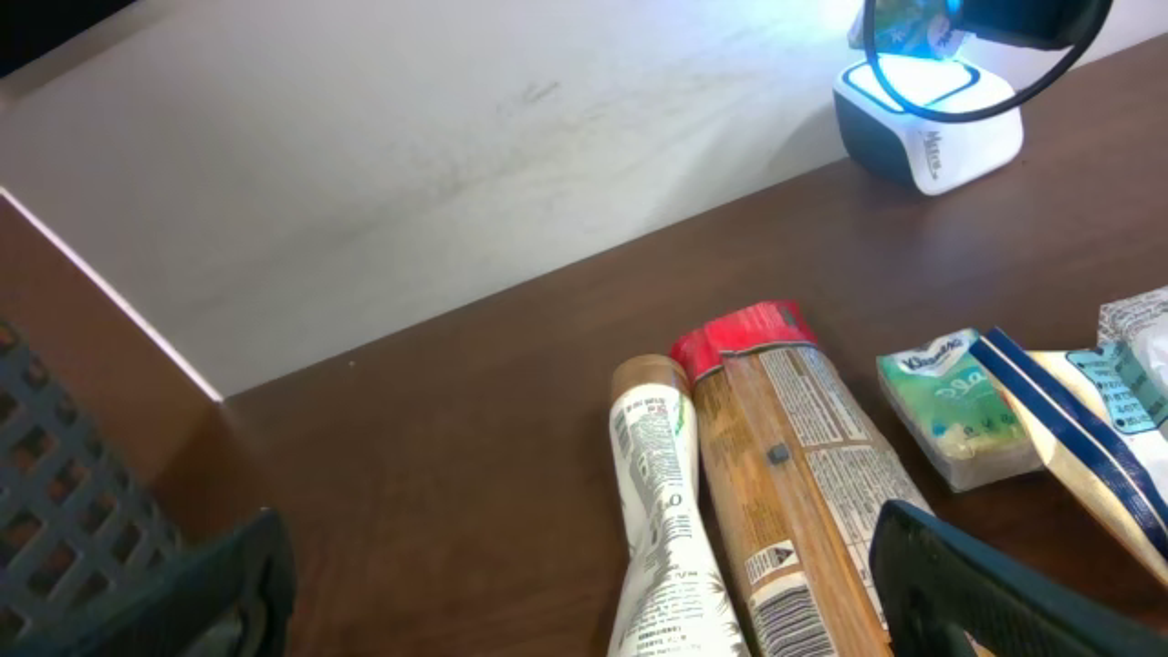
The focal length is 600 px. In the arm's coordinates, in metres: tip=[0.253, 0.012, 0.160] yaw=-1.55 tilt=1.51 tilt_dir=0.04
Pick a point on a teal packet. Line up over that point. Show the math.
Teal packet: pixel (955, 411)
Going straight down, the gripper lands: below the image
Gap right in the image: about 0.120 m
Gap up in the image: about 0.142 m
Image right, in the arm's axes = (cos(yaw), sin(yaw)) = (cos(-1.55), sin(-1.55)) = (0.021, -1.000)
Image up, in the arm's axes = (-sin(yaw), cos(yaw)) = (1.000, 0.021)
Move = gap right * image right + gap up * image up = 0.120 * (0.021, -1.000) + 0.142 * (1.000, 0.021) = (0.145, -0.117) m
Target = tip + move = (0.253, 0.012) + (0.145, -0.117) = (0.398, -0.105) m
Distance to move = sqrt(0.145^2 + (-0.117)^2) = 0.186 m
Lined up to begin with (within 0.02 m)? 0.186 >= 0.02, so no
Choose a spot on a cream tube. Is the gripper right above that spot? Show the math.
Cream tube: pixel (676, 612)
Going straight down, the gripper lands: below the image
Gap right in the image: about -0.015 m
Gap up in the image: about 0.072 m
Image right, in the arm's axes = (cos(yaw), sin(yaw)) = (cos(-1.55), sin(-1.55)) = (0.021, -1.000)
Image up, in the arm's axes = (-sin(yaw), cos(yaw)) = (1.000, 0.021)
Move = gap right * image right + gap up * image up = -0.015 * (0.021, -1.000) + 0.072 * (1.000, 0.021) = (0.072, 0.017) m
Target = tip + move = (0.253, 0.012) + (0.072, 0.017) = (0.325, 0.029) m
Distance to move = sqrt(0.072^2 + 0.017^2) = 0.074 m
Lined up (within 0.02 m)? 0.074 >= 0.02, so no
